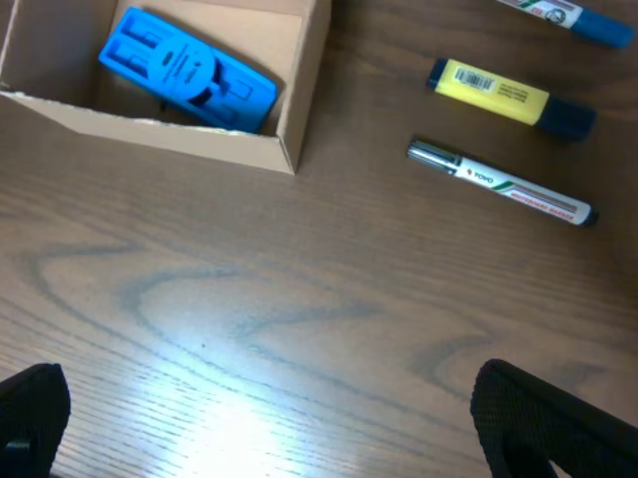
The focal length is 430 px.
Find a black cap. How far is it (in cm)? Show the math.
Position in the image: (566, 120)
Endpoints: (543, 110), (590, 129)
Span in pixels = sqrt((590 - 543)**2 + (129 - 110)**2) = 51 px
Real span ~ 3.4 cm
Depth = focal length * real span / span in pixels = 430 * 3.4 / 51 = 28.7 cm
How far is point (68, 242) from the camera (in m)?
0.364
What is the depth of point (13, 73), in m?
0.281
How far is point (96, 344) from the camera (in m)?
0.354
